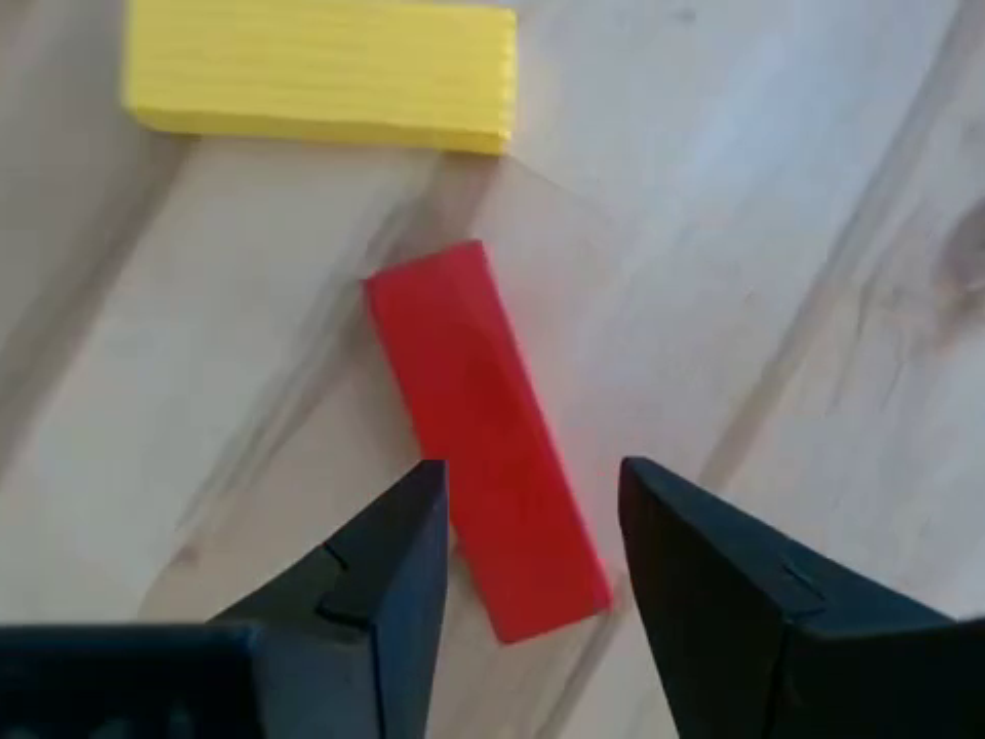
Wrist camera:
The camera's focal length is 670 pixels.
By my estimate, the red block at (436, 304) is 13.2 centimetres from the camera.
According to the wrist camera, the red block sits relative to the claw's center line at 2.2 centimetres up.
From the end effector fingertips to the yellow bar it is 8.9 centimetres.
